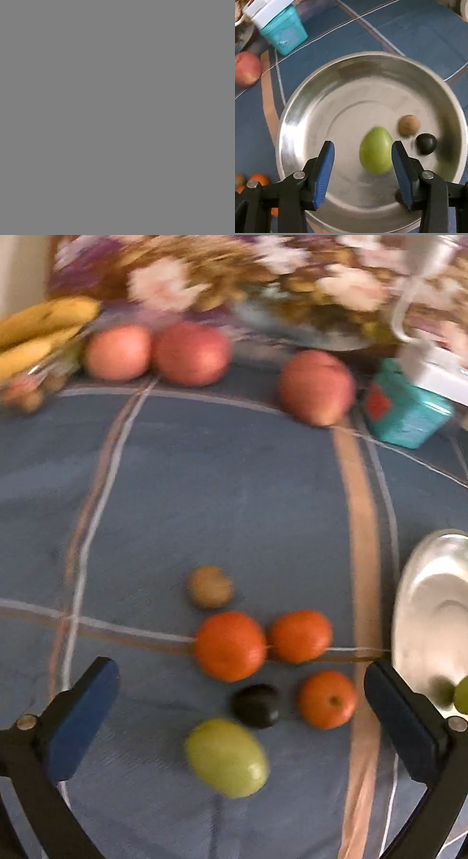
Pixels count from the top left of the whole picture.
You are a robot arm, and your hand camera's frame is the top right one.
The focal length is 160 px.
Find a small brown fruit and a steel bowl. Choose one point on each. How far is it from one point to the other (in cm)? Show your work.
Small brown fruit: at (408, 125), depth ~ 17.8 cm
Steel bowl: at (336, 92), depth ~ 23.4 cm
Offset across the image ~ 10.0 cm
Depth offset = 23.4 - 17.8 = 5.6 cm
Straight-line distance = sqrt(offset across the image**2 + depth offset**2) = sqrt(10.0**2 + 5.6**2) = 11.5 cm
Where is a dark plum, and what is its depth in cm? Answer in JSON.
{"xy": [426, 143], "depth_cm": 16.5}
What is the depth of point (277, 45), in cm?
27.5
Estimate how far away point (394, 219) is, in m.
0.139
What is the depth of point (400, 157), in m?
0.092
